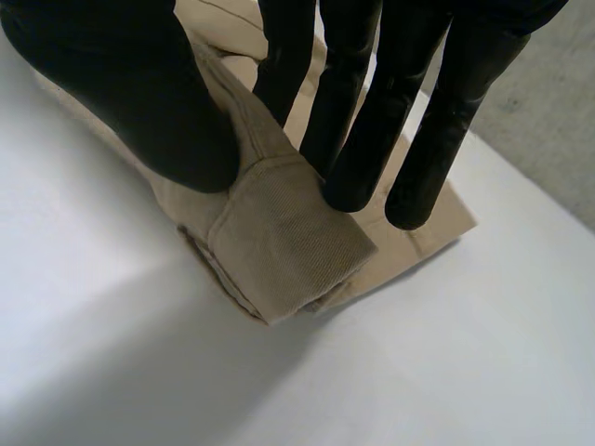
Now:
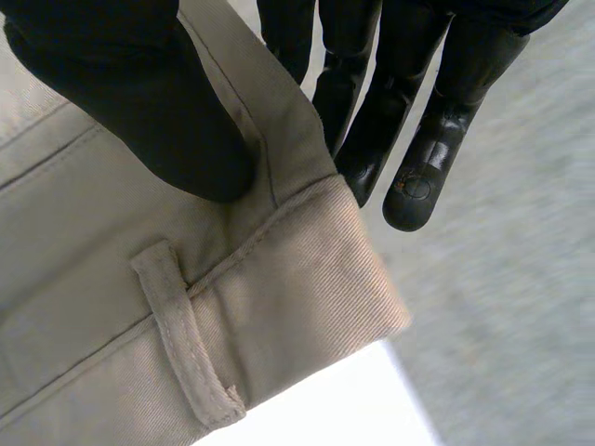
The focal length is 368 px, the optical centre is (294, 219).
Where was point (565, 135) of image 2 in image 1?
out of view
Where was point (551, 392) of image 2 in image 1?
out of view
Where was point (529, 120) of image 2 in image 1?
out of view
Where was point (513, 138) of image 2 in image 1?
out of view
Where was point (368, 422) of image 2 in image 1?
[566, 262]
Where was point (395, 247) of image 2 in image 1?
[524, 83]
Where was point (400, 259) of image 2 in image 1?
[534, 94]
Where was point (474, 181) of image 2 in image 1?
out of view
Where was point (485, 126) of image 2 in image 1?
out of view
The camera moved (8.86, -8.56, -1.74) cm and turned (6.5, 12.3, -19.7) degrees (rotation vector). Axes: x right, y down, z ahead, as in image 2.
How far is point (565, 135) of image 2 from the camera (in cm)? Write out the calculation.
Match in image 1: out of view, so can't triangulate
Depth ≈ 55.3 cm
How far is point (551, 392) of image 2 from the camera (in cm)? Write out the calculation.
Match in image 1: out of view, so can't triangulate
Depth ≈ 57.8 cm
